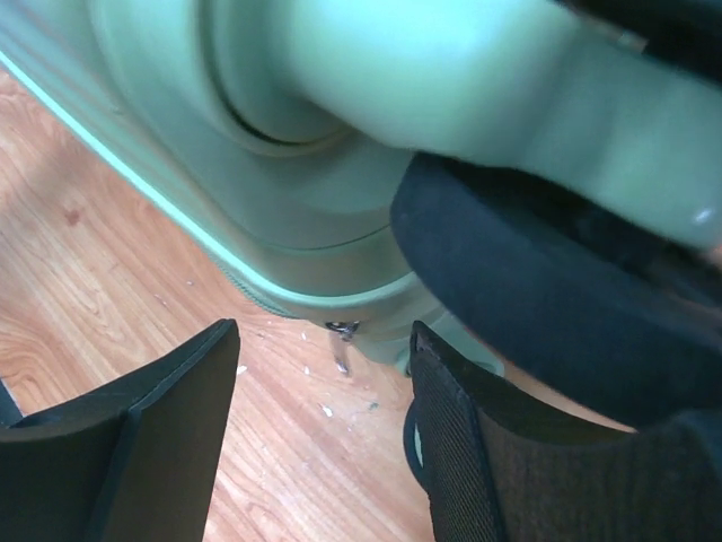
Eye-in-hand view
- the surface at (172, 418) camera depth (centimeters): 9
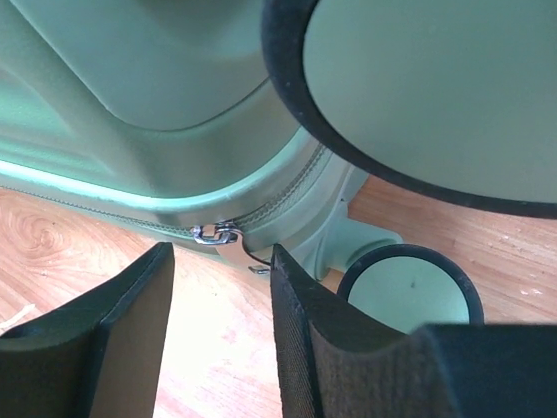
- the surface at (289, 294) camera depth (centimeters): 10
